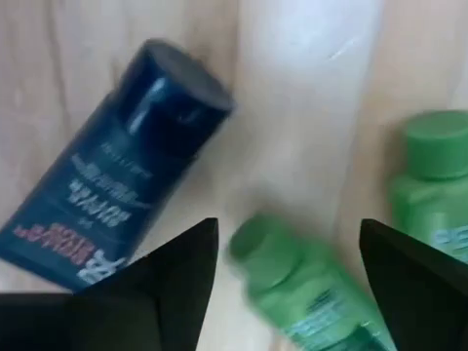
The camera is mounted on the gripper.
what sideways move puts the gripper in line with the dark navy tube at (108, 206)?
54 mm left
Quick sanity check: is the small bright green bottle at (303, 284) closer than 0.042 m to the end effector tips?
Yep
